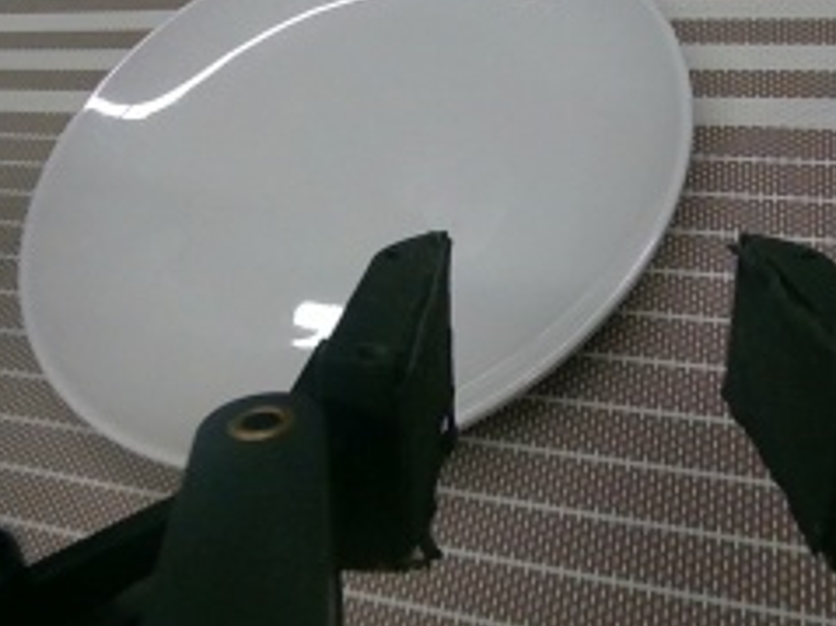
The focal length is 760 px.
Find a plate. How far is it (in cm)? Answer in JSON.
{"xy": [421, 82], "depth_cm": 24.9}
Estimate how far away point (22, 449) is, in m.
0.207
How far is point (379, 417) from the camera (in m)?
0.071
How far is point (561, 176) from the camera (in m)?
0.214
